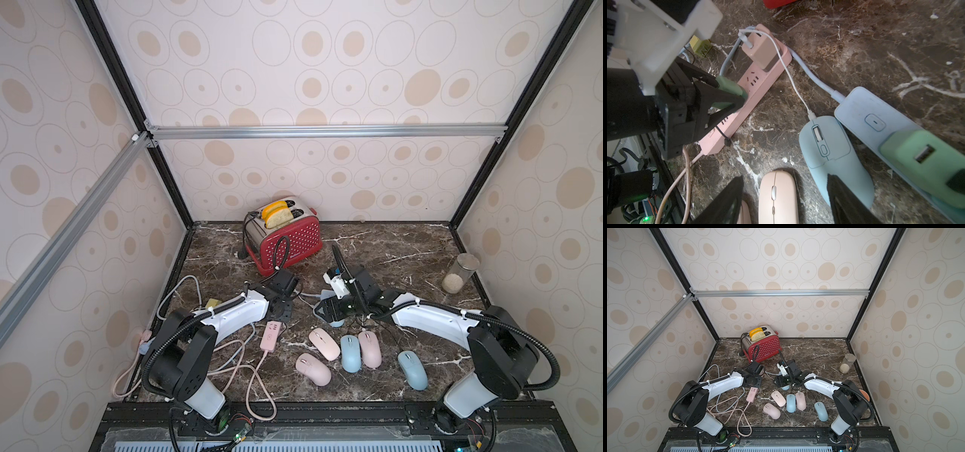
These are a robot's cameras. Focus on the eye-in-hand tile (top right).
<question>How far is it, along the gripper's heading, from the fingertips to the pink charger at <761, 50>?</question>
<answer>Ignoring sideways offset, the pink charger at <761, 50> is ahead of the fingertips along the gripper's pointing direction by 116mm.</answer>
<question>Is the fingertip distance to the green charger at <920, 154> shorter than 230mm? (Y/N)</question>
<answer>Y</answer>
<question>By how much should the gripper move forward to bring its tips level with the pale blue wireless mouse at <830, 151>?</question>
<answer>Along where the gripper points, the separation between its tips and the pale blue wireless mouse at <830, 151> is 44mm.</answer>
<question>Which is closest to the pincers, the blue power strip at <878, 124> or the pink power strip at <760, 90>?</question>
<answer>Given the blue power strip at <878, 124> and the pink power strip at <760, 90>, the closer one to the gripper is the blue power strip.</answer>
